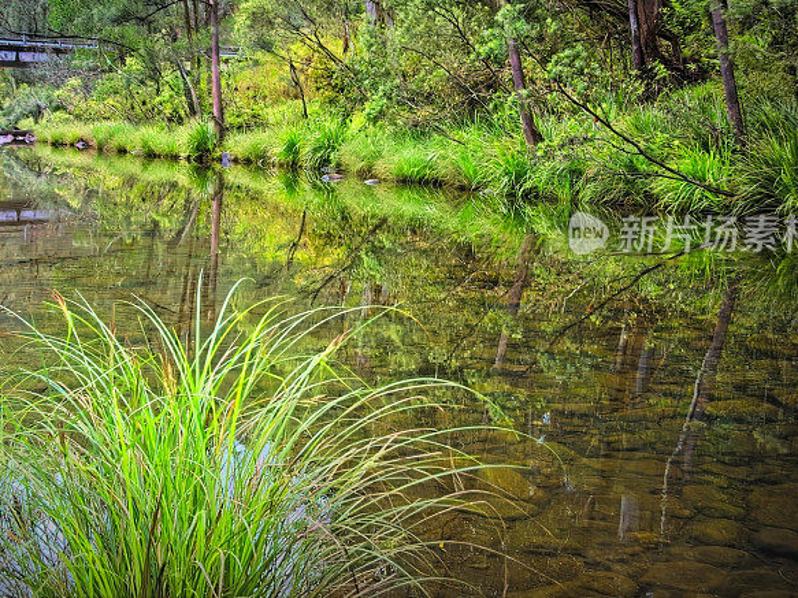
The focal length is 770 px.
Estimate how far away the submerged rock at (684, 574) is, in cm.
228.1
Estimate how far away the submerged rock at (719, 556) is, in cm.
238.3
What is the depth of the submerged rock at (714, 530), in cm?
251.6
